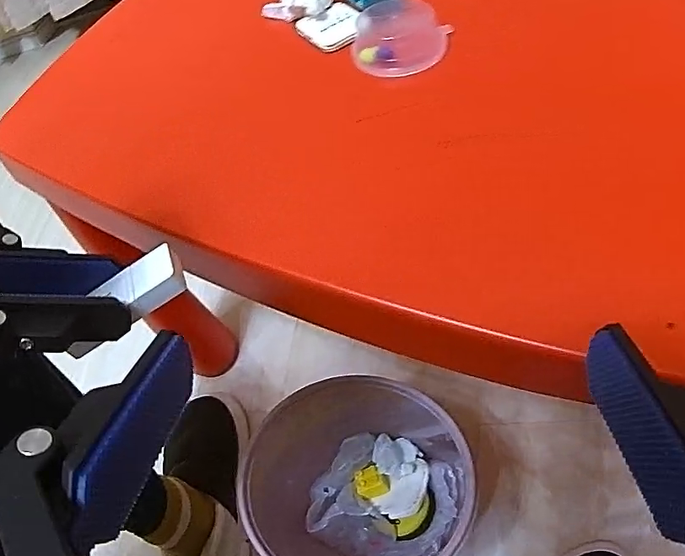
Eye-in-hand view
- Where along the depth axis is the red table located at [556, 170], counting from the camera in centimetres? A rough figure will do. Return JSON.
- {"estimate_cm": 22}
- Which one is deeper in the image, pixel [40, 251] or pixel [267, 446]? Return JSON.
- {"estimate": "pixel [267, 446]"}
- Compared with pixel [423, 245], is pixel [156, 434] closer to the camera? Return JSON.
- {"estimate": true}
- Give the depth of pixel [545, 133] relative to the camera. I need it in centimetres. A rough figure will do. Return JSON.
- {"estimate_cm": 24}
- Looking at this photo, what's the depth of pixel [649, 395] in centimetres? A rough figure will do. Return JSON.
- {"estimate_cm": 8}
